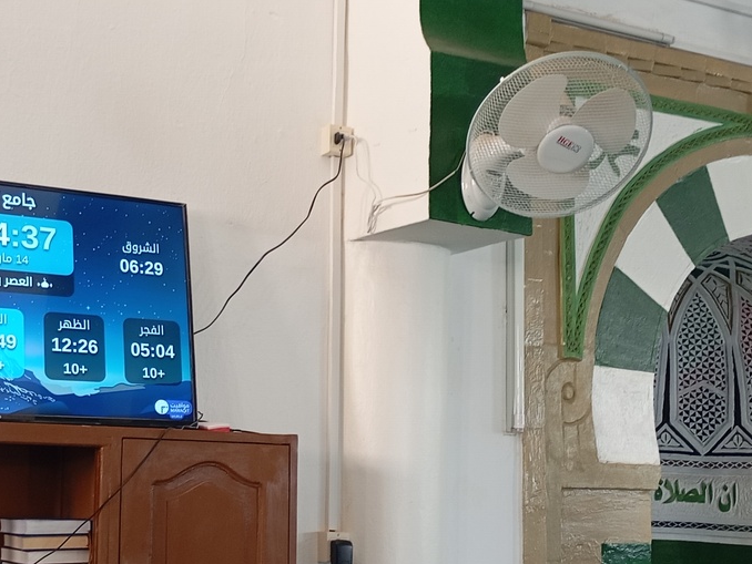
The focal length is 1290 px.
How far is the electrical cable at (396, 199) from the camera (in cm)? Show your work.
Opposite edges: (366, 221), (464, 155)
Actual span ≈ 29.7 cm
Span in the image = √((464 − 366)² + (221 − 155)²) = 118 px
Depth = focal length × actual span ÷ span in the image = 1290 × 29.7 ÷ 118 = 324.7 cm
